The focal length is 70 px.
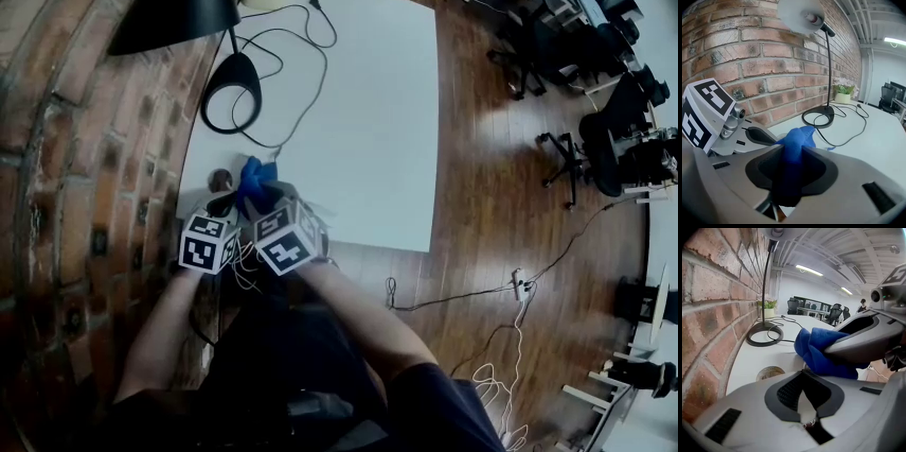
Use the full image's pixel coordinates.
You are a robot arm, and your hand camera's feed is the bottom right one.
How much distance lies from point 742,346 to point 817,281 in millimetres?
4470

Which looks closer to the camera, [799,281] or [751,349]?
[751,349]

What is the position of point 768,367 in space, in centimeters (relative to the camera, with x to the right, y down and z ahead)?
(-5.8, 6.1, 13.9)

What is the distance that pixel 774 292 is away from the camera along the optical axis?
2870 millimetres

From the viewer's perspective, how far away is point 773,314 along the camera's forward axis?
1.831 ft

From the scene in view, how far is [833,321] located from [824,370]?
2.125 m

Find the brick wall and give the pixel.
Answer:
(695,310)

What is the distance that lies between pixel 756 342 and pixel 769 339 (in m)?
0.052

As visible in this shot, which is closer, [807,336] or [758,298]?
[807,336]

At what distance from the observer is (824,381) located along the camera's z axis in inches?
2.33

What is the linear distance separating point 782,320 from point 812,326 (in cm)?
22.8

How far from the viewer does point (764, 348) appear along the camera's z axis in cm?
19.5

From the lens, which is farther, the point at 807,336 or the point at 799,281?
the point at 799,281

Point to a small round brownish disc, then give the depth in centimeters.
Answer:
[770,372], 13.0 centimeters

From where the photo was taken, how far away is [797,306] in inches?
114.11

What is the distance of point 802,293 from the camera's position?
3222 millimetres

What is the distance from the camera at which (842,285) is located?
8.550ft

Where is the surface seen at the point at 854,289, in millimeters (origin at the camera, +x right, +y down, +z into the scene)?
(3483, -3049, 2308)

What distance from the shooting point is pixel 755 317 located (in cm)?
41.7
